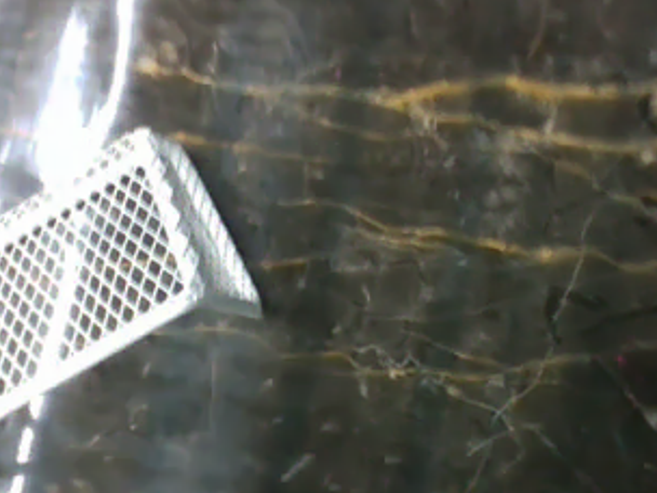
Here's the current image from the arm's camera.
[request] What's the camera depth reading for point (573, 491)?
[reply] 27.2 centimeters
[request] How far is point (251, 187) from me, looking through this camera?
[reply] 30.2 centimeters
[request] Give me the depth of point (228, 431).
[reply] 29.4 centimeters
[request] What distance is point (411, 334) from the camera at?
[reply] 28.6 centimeters
[request] How far is point (251, 187) away from point (29, 104)?
[reply] 8.3 centimeters
